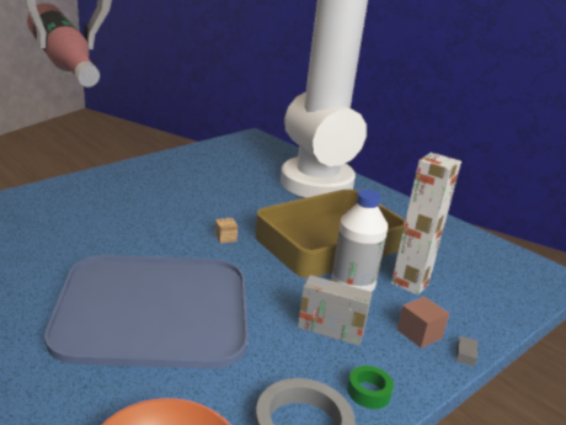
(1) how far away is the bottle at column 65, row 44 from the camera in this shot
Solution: 80.0 cm.
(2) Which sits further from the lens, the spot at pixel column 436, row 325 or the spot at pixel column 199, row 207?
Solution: The spot at pixel column 199, row 207.
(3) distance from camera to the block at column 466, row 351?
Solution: 74.8 cm.
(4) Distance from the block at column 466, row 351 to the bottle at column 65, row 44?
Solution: 68.0 cm.
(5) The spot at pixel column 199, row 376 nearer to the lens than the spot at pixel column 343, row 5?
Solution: Yep.
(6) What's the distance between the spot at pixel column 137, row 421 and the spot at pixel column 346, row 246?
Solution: 38.4 cm.
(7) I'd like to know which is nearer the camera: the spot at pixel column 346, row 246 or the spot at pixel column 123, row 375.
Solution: The spot at pixel column 123, row 375.
